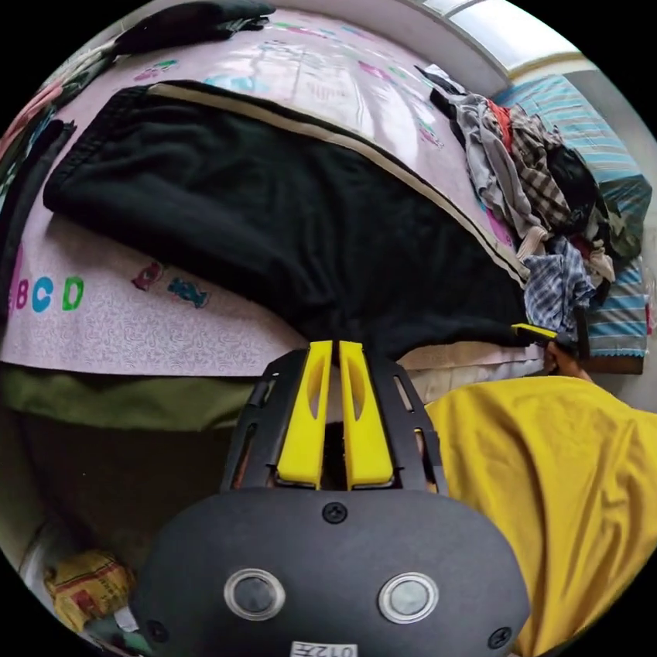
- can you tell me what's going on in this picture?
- a black and yellow gripper is at the edge of a black garment with a pale stripe, laid out on a pink patterned cover, with piles of clothes around and someone in yellow beside it.
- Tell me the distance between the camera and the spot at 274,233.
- 23.5 centimeters
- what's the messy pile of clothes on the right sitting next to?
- it's next to a blue striped surface, partly resting on it.
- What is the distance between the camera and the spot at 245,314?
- 23.1 centimeters
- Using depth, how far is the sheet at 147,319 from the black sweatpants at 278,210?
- 19.3 centimeters
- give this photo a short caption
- folding dark clothes with a hand-held gripper
